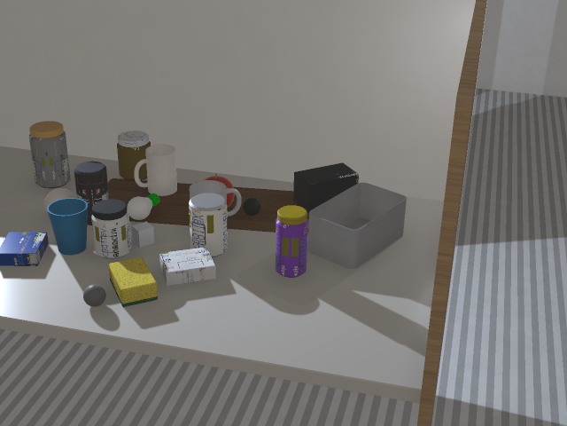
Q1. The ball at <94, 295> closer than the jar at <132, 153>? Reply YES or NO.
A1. YES

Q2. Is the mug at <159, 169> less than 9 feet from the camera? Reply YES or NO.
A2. YES

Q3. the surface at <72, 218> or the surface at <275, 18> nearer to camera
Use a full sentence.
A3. Depth-wise, of the surface at <72, 218> and the surface at <275, 18>, the nearer is the surface at <72, 218>.

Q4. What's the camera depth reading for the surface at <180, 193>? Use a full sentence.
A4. The camera is separated from the surface at <180, 193> by 6.1 feet.

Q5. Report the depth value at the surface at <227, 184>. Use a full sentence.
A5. The surface at <227, 184> sits 5.7 feet from the camera.

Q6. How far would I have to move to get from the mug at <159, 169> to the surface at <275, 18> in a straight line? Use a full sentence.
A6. distance from the mug at <159, 169> to the surface at <275, 18> is roughly 1.7 feet

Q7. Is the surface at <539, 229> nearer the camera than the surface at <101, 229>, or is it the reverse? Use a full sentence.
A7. Between the surface at <539, 229> and the surface at <101, 229>, the lens is nearest to the surface at <101, 229>.

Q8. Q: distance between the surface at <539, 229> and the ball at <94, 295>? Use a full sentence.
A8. The distance from the surface at <539, 229> to the ball at <94, 295> is 8.0 feet.

